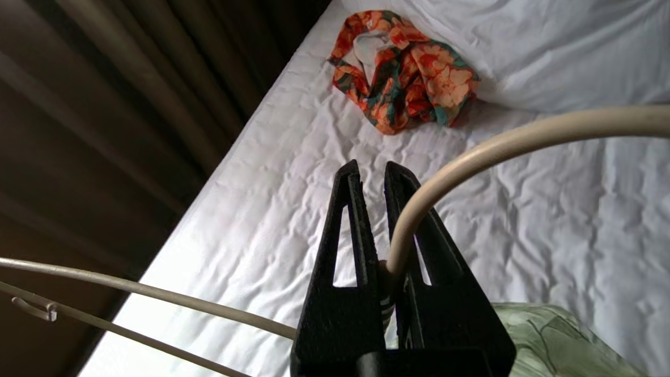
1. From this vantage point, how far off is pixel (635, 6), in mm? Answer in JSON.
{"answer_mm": 604}
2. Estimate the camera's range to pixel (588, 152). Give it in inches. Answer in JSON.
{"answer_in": 27.0}
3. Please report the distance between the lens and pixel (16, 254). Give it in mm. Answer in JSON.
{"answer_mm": 1324}
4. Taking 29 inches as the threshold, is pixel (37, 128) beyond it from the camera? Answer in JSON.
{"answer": true}
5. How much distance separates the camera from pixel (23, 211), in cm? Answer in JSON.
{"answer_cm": 131.7}
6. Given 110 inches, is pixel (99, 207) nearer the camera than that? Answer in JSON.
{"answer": true}
